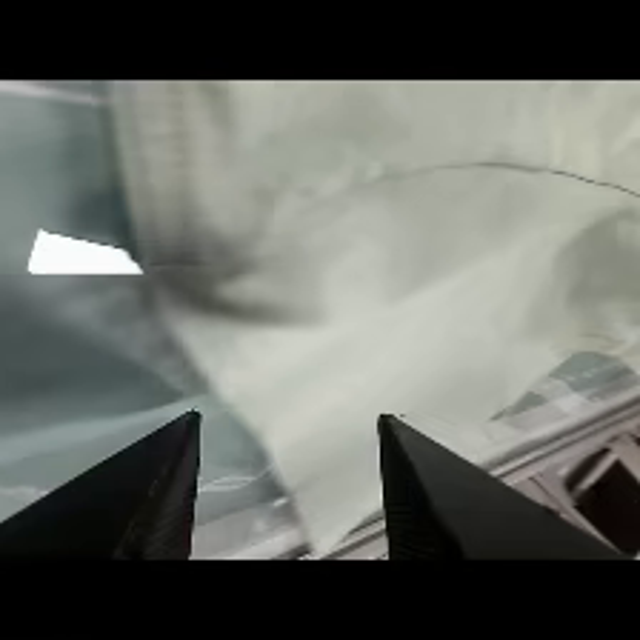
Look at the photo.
From the lens, pixel (x=247, y=512) is about 9.9 inches away.
Looking through the camera, pixel (x=452, y=258) is about 8.6 inches away.
Relative to the camera, pixel (x=475, y=344) is deeper than pixel (x=44, y=324) by 5.4 inches.
Pixel (x=452, y=258) and pixel (x=455, y=98) sit about 2.5 inches from each other.
